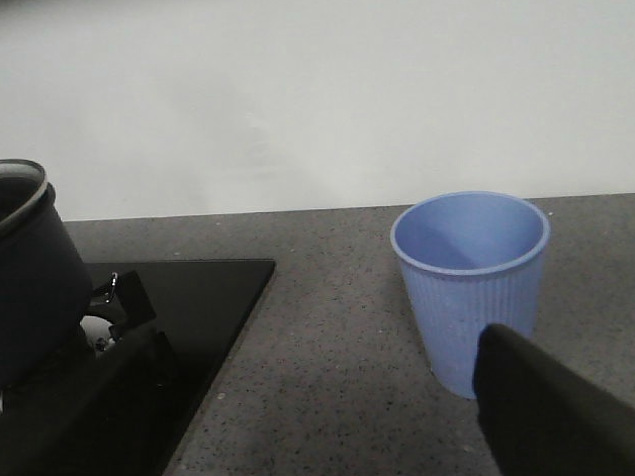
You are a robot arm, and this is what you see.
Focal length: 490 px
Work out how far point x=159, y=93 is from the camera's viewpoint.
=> Point x=159, y=93 sits 53 centimetres from the camera.
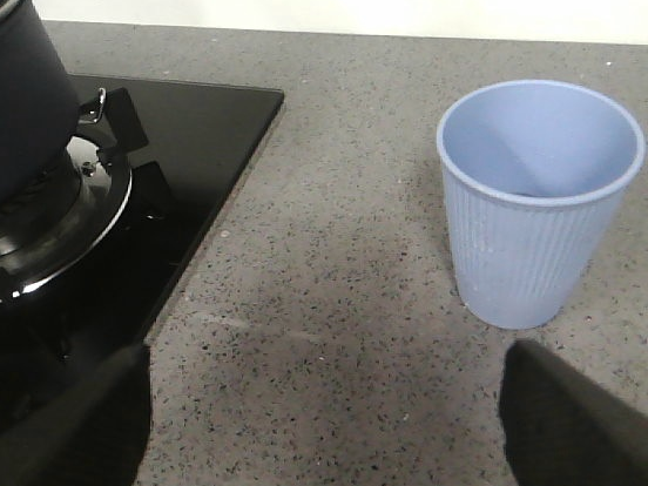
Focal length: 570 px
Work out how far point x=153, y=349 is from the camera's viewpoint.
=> Point x=153, y=349 sits 32 centimetres from the camera.
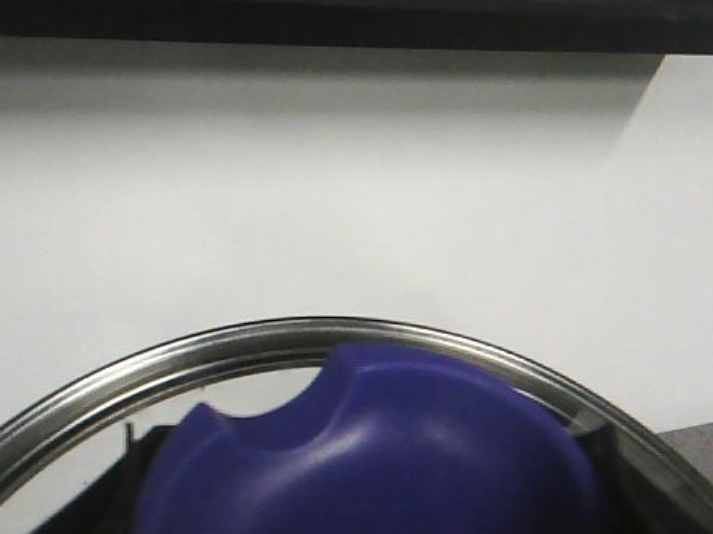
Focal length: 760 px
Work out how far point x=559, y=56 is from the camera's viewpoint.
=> Point x=559, y=56 sits 42 centimetres from the camera.
